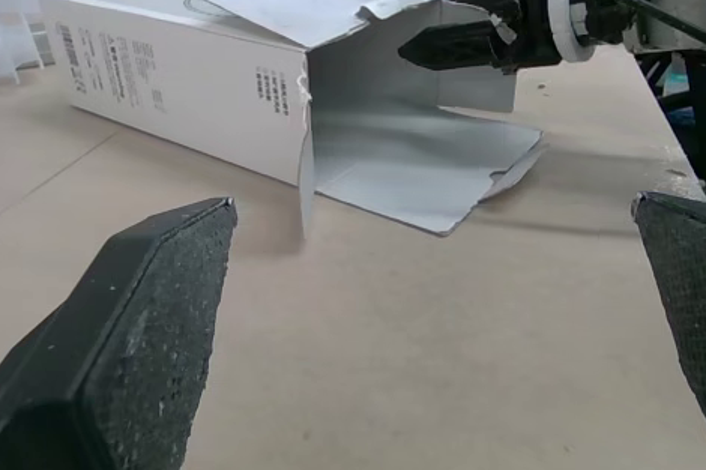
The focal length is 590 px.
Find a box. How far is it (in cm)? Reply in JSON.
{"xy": [275, 74], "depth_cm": 32.1}
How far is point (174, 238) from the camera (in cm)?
7.7
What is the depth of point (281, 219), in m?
0.319
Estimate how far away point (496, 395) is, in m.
0.217
